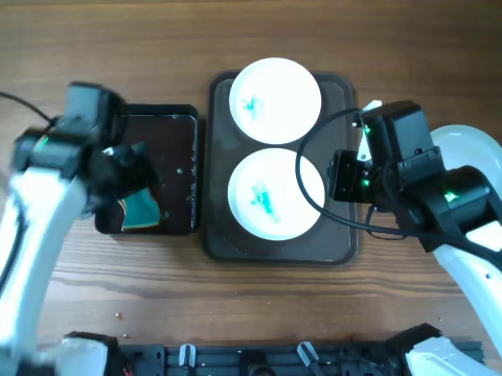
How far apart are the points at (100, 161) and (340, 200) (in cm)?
30.7
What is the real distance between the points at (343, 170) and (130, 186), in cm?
28.9
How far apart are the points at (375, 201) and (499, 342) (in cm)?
20.0
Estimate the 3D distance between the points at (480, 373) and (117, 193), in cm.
50.8
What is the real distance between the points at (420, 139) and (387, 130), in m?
0.04
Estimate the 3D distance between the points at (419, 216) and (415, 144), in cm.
8.2
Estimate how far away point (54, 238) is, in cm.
46.4
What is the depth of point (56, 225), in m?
0.46
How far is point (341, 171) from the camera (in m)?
0.62
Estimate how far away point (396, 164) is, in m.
0.50
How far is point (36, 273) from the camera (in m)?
0.44
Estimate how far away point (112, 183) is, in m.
0.61
